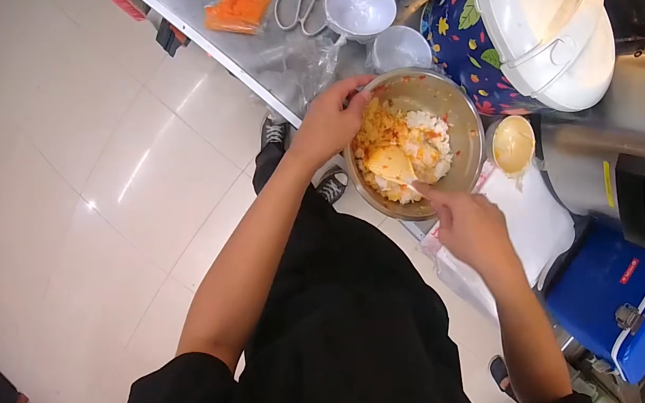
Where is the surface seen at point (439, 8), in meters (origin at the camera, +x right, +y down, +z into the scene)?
(0.157, -0.284, 0.394)

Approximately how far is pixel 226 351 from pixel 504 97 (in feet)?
1.507

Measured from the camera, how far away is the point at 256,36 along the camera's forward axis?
436mm

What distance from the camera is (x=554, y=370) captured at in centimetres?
28.8

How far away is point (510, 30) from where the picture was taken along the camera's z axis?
28.3 centimetres

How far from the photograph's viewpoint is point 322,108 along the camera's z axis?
1.220 feet

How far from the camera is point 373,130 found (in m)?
0.466

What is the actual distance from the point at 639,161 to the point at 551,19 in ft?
0.720

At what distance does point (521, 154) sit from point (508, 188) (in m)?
0.069

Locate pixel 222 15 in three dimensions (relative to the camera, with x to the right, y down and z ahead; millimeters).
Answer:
(-154, -274, 413)

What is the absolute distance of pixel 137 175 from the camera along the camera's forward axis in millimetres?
3503

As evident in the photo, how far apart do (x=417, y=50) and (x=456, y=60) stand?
2.86 inches

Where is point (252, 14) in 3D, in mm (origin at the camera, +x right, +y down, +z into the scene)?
(-111, -279, 425)

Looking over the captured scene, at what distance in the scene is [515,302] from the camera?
302mm

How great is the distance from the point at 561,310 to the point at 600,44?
606mm

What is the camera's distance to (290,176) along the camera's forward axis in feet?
1.135

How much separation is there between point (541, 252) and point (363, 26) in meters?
0.564

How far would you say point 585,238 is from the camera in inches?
23.03
